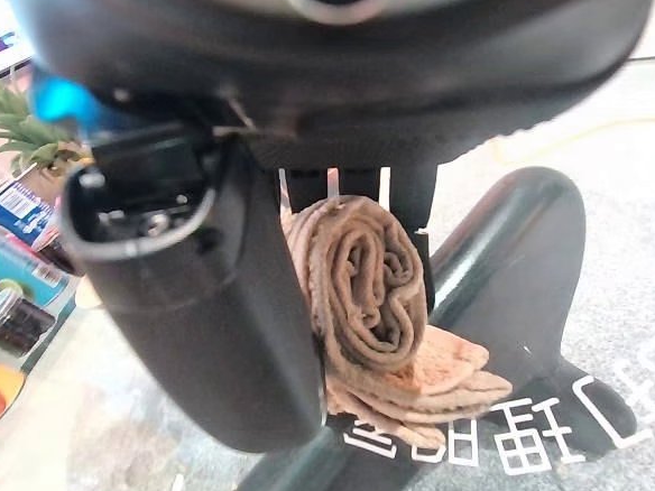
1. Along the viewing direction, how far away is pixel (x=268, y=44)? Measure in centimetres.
4.8
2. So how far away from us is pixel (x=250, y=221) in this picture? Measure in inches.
2.6
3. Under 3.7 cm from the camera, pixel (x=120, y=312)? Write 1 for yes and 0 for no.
0
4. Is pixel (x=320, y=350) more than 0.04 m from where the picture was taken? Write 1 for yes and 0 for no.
1
